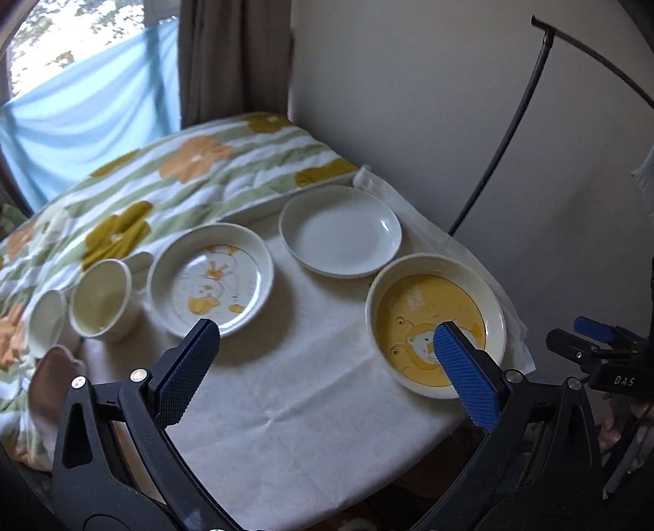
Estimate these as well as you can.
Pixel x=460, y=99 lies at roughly 495 millimetres from the camera.
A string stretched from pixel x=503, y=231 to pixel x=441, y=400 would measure 558 millimetres.
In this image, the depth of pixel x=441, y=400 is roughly 242 millimetres.
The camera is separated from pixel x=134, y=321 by 269 millimetres.
